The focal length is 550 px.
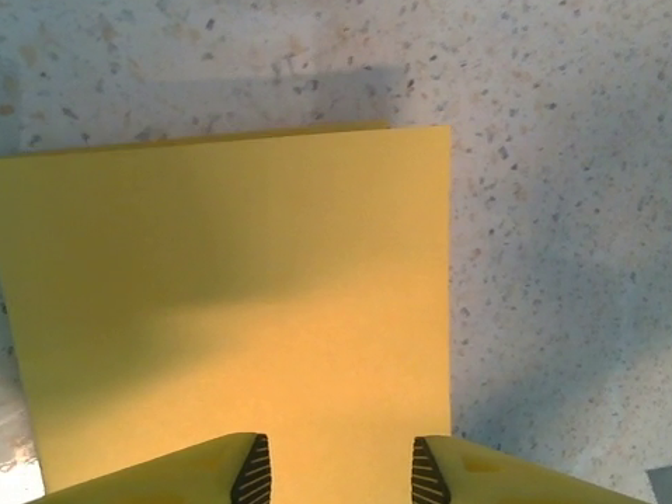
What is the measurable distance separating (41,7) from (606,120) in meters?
0.188

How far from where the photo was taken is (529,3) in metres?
0.166

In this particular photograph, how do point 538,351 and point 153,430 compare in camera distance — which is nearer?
point 153,430

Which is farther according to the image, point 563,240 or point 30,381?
point 563,240

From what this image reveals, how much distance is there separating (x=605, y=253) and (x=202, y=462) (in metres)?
0.197

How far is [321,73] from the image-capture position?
12.9 cm

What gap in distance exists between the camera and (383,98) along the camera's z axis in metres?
0.141

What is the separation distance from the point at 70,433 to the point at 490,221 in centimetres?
13.1

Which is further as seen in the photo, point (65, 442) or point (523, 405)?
point (523, 405)

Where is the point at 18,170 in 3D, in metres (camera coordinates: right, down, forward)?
(-0.054, -0.014, 0.093)

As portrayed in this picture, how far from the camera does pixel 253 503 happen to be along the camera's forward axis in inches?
3.17

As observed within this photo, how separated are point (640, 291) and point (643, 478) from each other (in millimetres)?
120

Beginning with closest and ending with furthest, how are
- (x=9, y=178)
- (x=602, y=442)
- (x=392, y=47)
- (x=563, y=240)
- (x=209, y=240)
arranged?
(x=9, y=178) < (x=209, y=240) < (x=392, y=47) < (x=563, y=240) < (x=602, y=442)

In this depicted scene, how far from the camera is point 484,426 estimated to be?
196mm

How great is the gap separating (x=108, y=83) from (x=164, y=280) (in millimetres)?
39

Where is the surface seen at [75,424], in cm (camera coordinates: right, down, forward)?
(-5.2, 3.4, 10.7)

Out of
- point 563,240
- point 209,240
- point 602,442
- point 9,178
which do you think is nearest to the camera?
point 9,178

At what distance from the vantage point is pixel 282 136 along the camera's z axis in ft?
0.412

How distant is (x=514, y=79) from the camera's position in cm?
16.9

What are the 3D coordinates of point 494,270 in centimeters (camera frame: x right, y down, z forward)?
(5.3, 0.6, 18.2)

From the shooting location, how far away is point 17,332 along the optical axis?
98 millimetres

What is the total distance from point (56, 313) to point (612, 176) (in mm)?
201

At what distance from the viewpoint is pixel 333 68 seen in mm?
130
